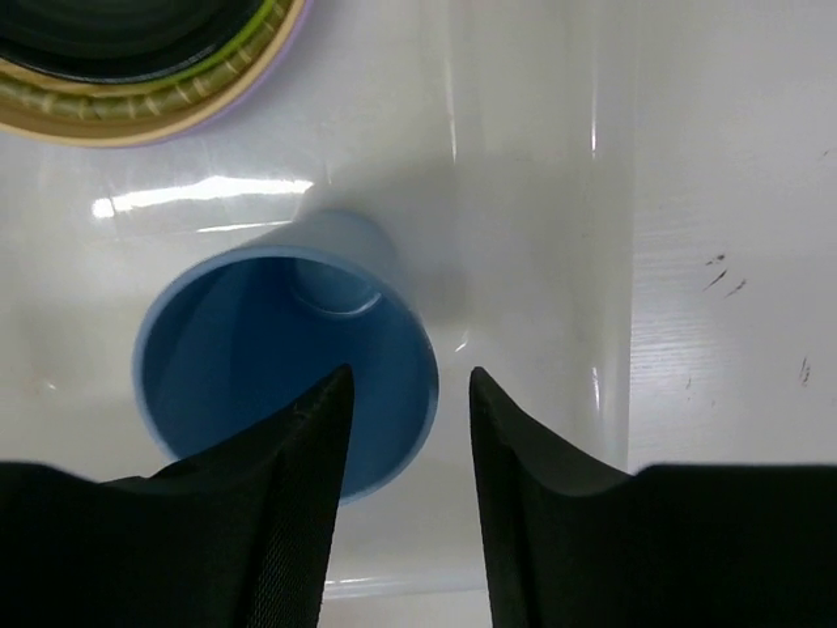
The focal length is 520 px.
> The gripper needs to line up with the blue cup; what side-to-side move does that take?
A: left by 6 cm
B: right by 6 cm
A: left by 6 cm
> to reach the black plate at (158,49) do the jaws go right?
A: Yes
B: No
B: No
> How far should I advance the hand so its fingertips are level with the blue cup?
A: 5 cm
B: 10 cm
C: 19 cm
B: 10 cm
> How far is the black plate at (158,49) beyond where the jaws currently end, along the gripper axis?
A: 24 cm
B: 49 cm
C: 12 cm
C: 12 cm
